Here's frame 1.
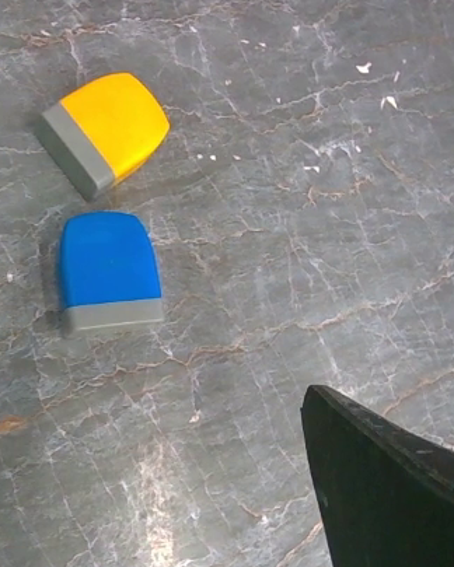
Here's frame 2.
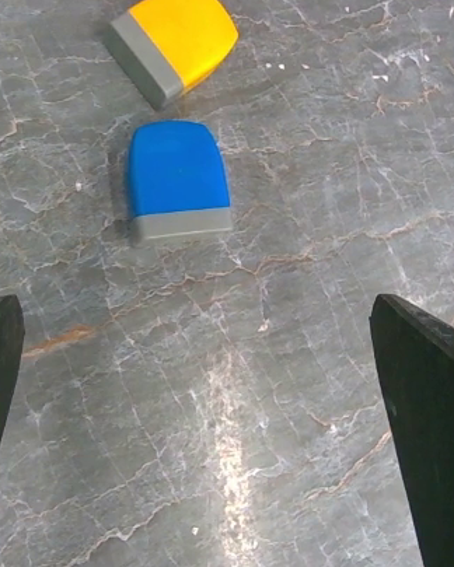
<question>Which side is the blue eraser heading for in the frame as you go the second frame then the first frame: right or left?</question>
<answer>left</answer>
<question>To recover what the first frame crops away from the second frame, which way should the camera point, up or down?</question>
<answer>down</answer>
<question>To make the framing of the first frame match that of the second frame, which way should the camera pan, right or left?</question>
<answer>left</answer>
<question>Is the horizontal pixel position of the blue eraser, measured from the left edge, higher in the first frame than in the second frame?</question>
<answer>no</answer>
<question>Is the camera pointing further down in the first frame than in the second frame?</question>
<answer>no</answer>
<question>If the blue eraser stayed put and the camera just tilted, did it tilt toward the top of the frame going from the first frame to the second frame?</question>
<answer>no</answer>
